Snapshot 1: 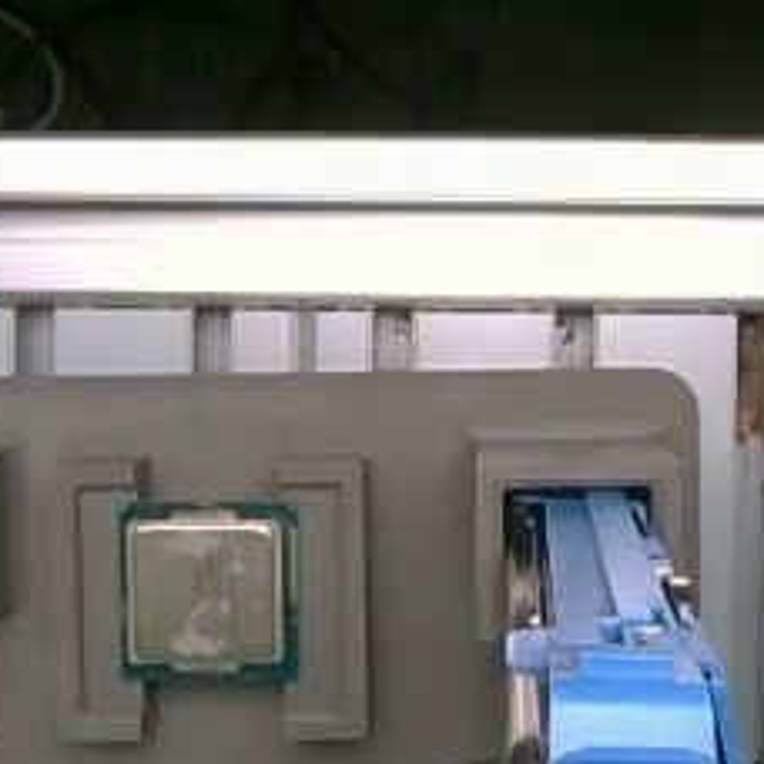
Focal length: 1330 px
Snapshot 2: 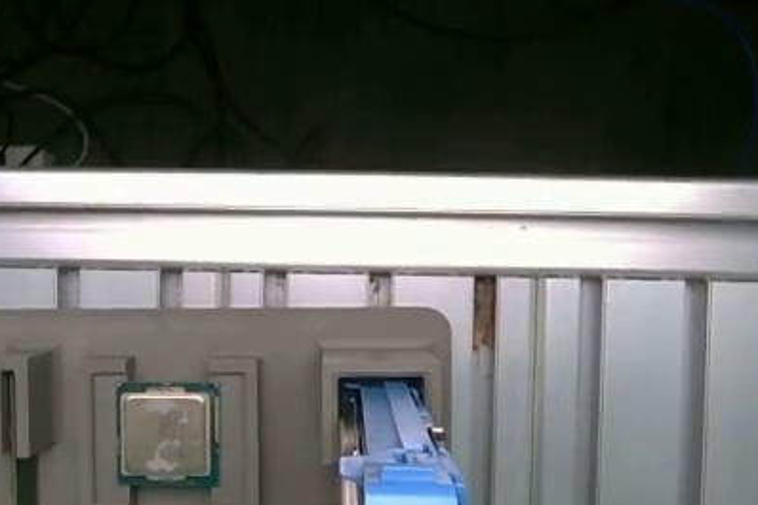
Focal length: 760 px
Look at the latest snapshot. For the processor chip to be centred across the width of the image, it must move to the right.
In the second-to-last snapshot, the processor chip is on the left.
